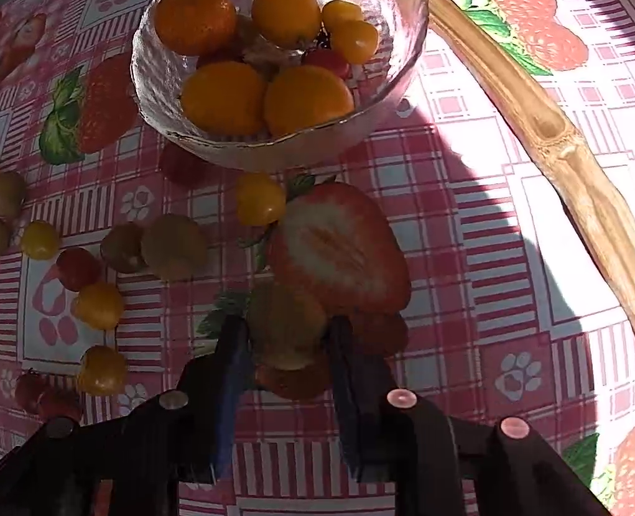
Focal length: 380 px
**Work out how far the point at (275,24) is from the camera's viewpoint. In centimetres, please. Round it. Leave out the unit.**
15

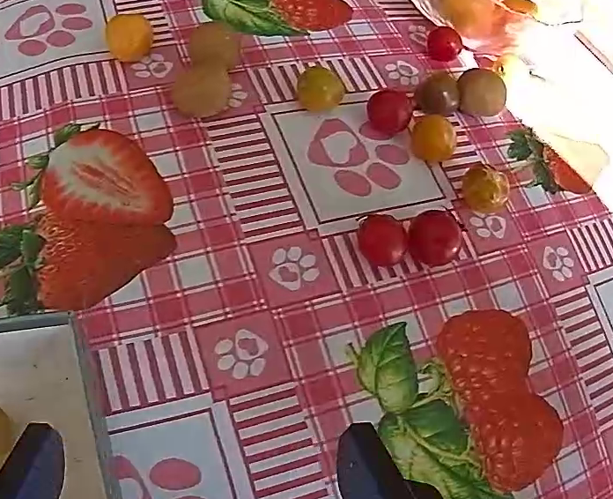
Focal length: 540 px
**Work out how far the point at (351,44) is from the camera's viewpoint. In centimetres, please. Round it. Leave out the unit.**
28

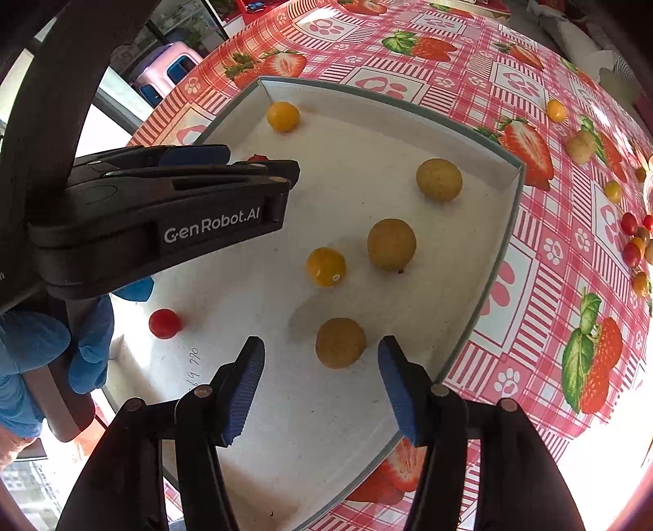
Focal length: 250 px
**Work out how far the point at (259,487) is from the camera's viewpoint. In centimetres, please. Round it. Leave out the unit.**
12

